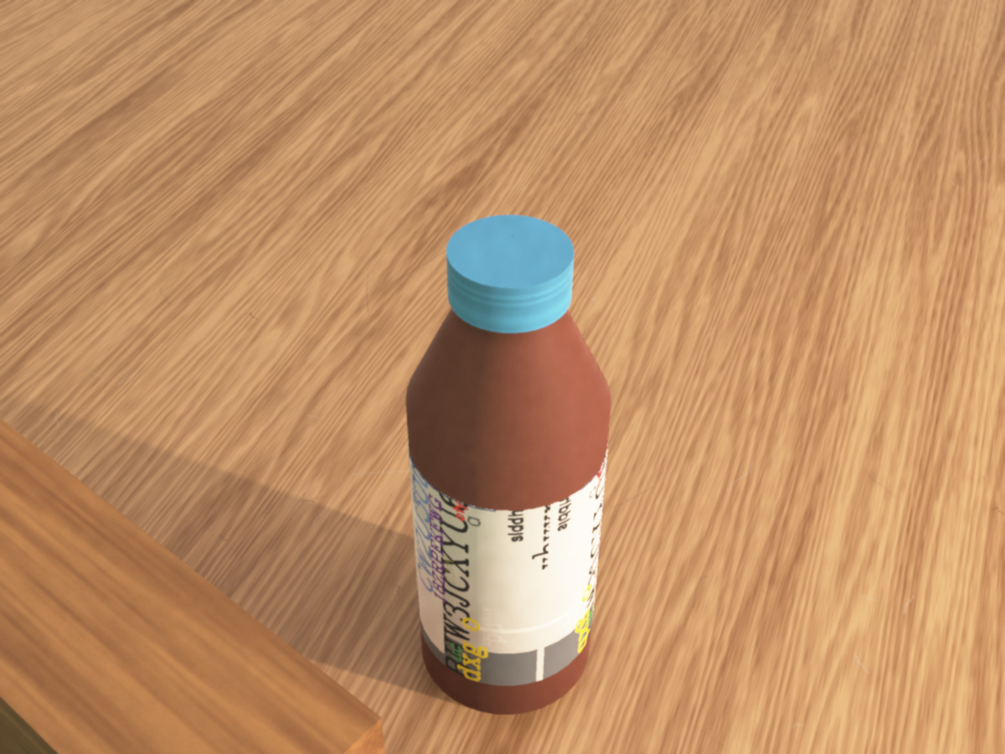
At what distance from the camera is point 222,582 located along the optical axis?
0.396 metres

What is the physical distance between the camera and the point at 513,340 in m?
0.281

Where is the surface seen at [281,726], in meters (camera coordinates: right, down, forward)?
(-0.050, 0.079, 0.270)

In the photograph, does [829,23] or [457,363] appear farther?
[829,23]

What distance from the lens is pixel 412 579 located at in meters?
0.397

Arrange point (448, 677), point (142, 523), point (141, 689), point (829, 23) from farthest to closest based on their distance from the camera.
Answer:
point (829, 23) > point (142, 523) > point (448, 677) > point (141, 689)

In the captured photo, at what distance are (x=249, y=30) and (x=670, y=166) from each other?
0.282 m

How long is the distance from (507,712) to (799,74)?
451 mm

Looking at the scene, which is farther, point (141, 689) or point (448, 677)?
point (448, 677)

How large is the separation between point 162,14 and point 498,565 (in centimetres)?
53.9

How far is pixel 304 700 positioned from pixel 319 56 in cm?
49.2

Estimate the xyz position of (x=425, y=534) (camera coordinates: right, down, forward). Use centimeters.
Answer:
(-2.1, 4.3, 32.2)

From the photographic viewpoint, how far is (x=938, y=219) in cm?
56.3

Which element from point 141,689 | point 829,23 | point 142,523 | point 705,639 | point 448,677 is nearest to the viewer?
point 141,689

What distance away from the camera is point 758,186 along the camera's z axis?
0.585 metres

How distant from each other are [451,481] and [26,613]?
0.110m

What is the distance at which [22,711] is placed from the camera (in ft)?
0.896

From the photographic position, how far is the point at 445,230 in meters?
0.554

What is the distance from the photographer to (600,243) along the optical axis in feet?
1.794

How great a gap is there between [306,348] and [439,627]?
7.04 inches

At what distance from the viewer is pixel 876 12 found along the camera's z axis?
739 mm

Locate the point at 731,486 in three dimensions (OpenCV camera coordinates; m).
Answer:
(0.083, 0.040, 0.431)
